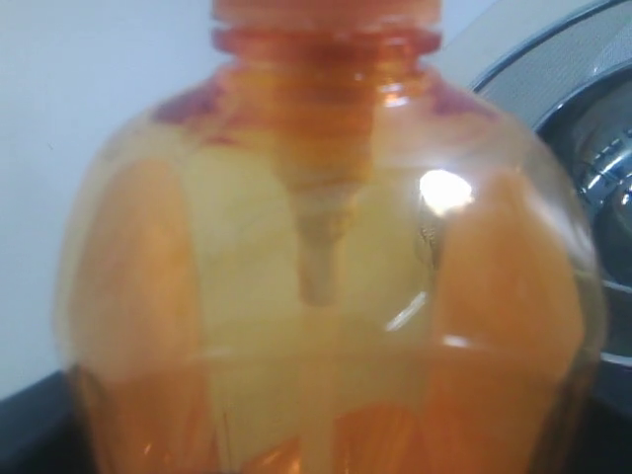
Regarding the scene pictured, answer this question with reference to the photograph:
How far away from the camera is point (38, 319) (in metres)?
0.459

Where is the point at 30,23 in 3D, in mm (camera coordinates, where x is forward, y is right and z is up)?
(352, -203, 137)

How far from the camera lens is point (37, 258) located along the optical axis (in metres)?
0.433

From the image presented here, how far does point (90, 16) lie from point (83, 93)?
5.8cm

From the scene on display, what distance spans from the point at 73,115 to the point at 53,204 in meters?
0.081

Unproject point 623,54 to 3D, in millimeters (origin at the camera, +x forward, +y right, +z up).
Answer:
(254, 160, 83)

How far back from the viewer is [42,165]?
15.69 inches

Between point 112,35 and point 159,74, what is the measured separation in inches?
1.69

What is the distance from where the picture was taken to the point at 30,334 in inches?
18.27

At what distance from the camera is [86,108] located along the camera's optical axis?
0.389 meters

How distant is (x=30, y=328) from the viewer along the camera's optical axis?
0.461 m

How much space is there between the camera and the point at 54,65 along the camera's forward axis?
0.368 m

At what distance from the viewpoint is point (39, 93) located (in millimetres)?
373

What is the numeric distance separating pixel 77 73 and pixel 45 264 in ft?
0.570

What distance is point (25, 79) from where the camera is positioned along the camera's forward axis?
0.366m

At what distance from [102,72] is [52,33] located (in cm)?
4.1

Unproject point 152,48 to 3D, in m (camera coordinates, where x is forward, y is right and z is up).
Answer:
(0.384, -0.126, 0.130)
